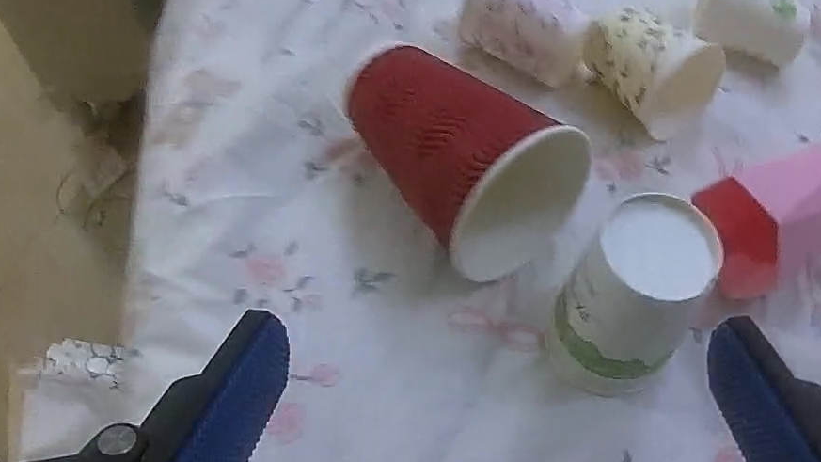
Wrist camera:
Input: Do you know how wide the red paper cup at (x=490, y=173) is?
Output: 0.071 m
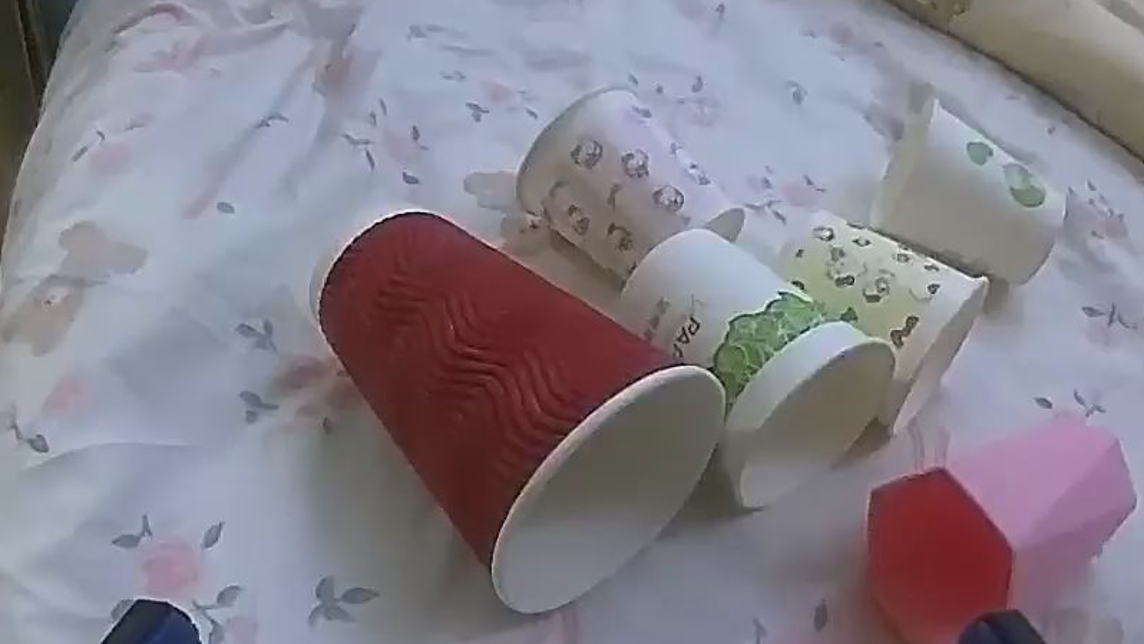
Input: Do you know how wide the red cup at (x=556, y=439) is?
Output: 0.070 m
